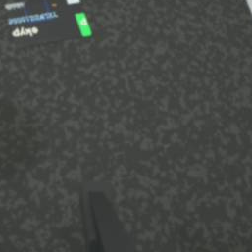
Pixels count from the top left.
Question: How much is the distance from the point at (192, 144) to the card @ (47, 21)? Roughly is fine. Answer in a sentence.
Answer: That's roughly 0.20 metres.

Question: Need depth of the card @ (47, 21) from the camera. Roughly is fine. Tell me briefly.
Answer: Depth: 0.33 metres.

Question: Depth estimate for the point at (192, 144), please. Roughly is fine. Answer in a sentence.
Answer: The point at (192, 144) sits about 0.36 metres away.

Question: In this picture, how far from the camera is the point at (123, 95)? Roughly is fine. Tell me briefly.
Answer: Around 0.34 metres.

Question: how far away is the point at (241, 189) from the camera in this shot
Roughly is fine. Tell me briefly.
Answer: Roughly 0.37 metres.

Question: Guess how far the point at (47, 175) is from the lens. Roughly is fine. Answer in a sentence.
Answer: I'd say 0.29 metres.

Question: What is the distance between the point at (241, 189) and the point at (47, 175), measured point to point? Roughly is fine. Answer in a sentence.
Answer: That's roughly 0.20 metres.

